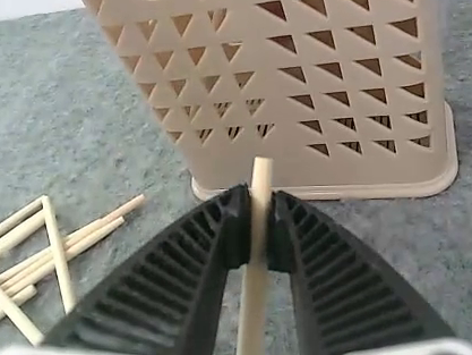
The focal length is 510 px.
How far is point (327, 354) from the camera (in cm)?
8.0
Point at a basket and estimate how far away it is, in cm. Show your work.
Location: (294, 58)
Endpoints: (108, 37), (435, 12)
Size in the image = sqrt((435 - 108)^2 + (37 - 12)^2) = 328 px
Actual size ≈ 13.2 cm
Distance from the camera = focal length * actual size / size in the image = 510 * 13.2 / 328 = 20.5 cm
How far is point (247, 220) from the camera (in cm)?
12.5
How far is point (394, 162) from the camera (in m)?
0.235
